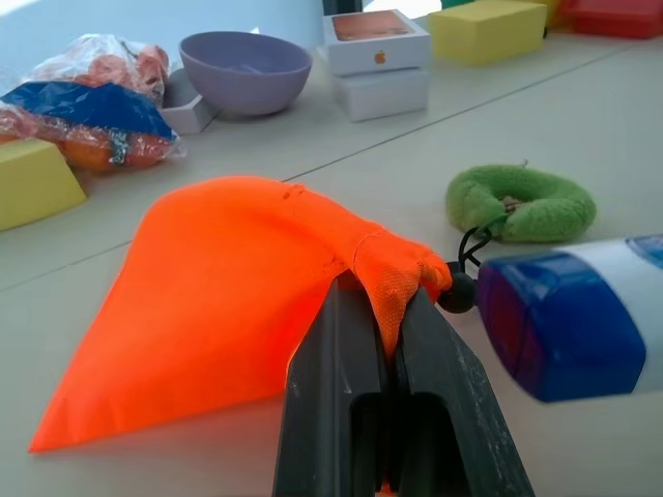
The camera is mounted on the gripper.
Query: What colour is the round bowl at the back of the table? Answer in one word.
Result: Purple
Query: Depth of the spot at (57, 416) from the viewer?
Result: 15.7 cm, roughly.
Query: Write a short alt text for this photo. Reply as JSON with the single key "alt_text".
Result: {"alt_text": "A black gripper holding a bright orange drawstring pouch above a pale surface with assorted objects around it."}
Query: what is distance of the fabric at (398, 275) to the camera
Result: 7.5 cm.
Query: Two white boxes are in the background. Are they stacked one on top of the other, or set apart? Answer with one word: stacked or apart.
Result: Stacked
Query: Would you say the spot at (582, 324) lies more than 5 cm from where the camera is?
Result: yes
